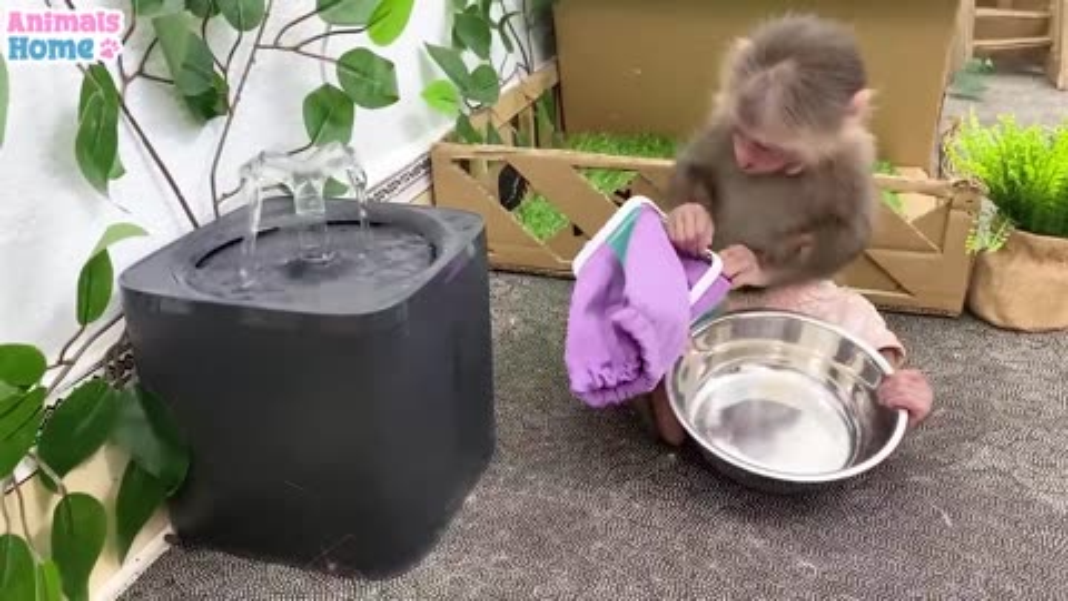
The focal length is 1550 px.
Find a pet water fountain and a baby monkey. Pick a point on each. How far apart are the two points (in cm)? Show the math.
Pet water fountain: pixel (321, 368), depth ≈ 84.9 cm
Baby monkey: pixel (790, 190), depth ≈ 100.7 cm
Offset in the image plane ≈ 30.4 cm
Depth offset = 100.7 - 84.9 = 15.8 cm
Straight-line distance = sqrt(offset in the image plane^2 + depth offset^2) = sqrt(30.4^2 + 15.8^2) = 34.3 cm
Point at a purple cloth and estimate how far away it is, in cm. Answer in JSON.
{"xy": [633, 314], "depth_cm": 92.2}
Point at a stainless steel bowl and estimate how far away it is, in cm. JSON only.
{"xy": [784, 399], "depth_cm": 102.3}
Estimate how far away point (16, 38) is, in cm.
81.7
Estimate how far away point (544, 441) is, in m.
1.019
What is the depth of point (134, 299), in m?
0.863
